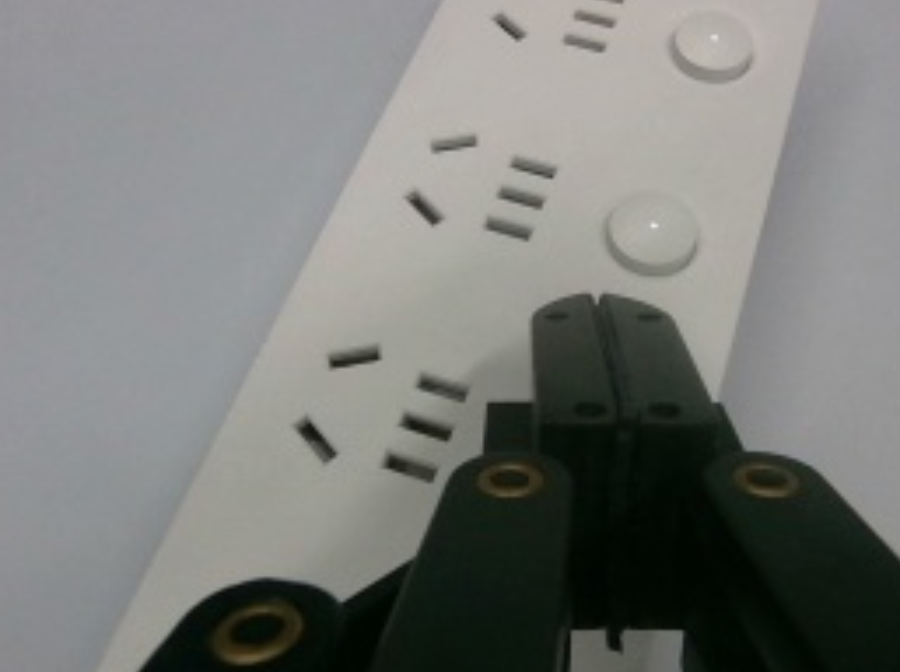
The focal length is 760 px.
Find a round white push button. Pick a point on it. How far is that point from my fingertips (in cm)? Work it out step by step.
Where the fingertips would meet: pixel (576, 366), depth ≈ 10.8 cm
Round white push button: pixel (653, 232), depth ≈ 12.4 cm
Forward = object depth − fingertip depth = 12.4 − 10.8 = 1.6 cm
Right of the fingertips ≈ 1.3 cm
Down from the fingertips ≈ -2.3 cm
Straight-line distance = √(forward² + right² + down²) = √(1.6² + 1.3² + (-2.3)²) = 3.1 cm
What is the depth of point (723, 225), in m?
0.128
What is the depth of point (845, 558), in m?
0.064
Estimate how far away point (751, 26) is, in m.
0.145
